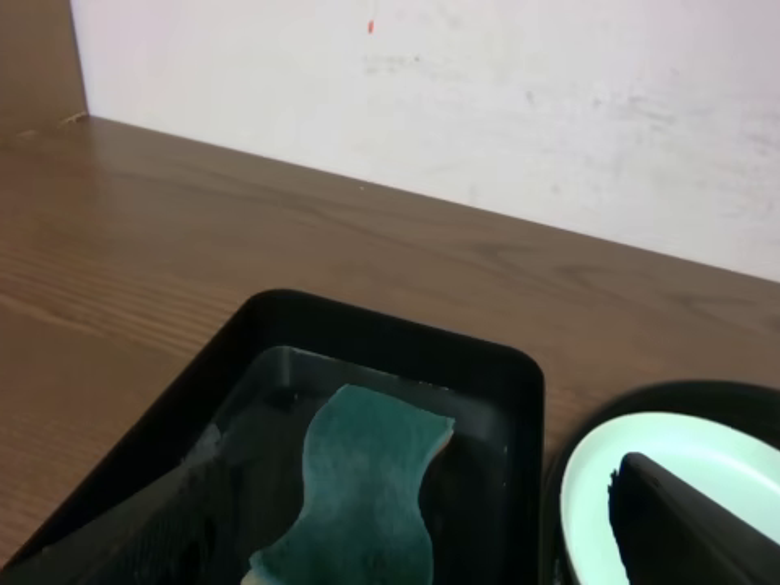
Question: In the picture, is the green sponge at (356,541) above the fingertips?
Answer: Nope.

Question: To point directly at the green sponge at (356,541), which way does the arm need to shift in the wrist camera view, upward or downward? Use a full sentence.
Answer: In this camera frame, the fingers aim at the green sponge at (356,541) once they move down.

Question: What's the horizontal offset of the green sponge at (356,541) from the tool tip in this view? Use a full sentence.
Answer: Seen from the wrist camera, the green sponge at (356,541) is offset from the fingertips by 0.027 metres left.

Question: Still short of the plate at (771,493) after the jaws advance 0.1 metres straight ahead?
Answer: Yep

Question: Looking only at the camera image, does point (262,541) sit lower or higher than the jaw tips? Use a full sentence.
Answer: Point (262,541) is lower in the camera image.

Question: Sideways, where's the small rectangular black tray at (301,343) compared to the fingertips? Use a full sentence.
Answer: For the fingers to line up with the small rectangular black tray at (301,343), the hand should shift 0.081 metres left.

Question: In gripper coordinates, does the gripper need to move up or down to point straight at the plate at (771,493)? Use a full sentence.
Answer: In the gripper's frame, pointing straight at the plate at (771,493) requires the gripper to move down.

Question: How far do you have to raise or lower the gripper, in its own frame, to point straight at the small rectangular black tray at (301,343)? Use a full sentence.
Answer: The up/down offset of the small rectangular black tray at (301,343) from the tool axis, in the gripper's frame, is 0.114 metres down.

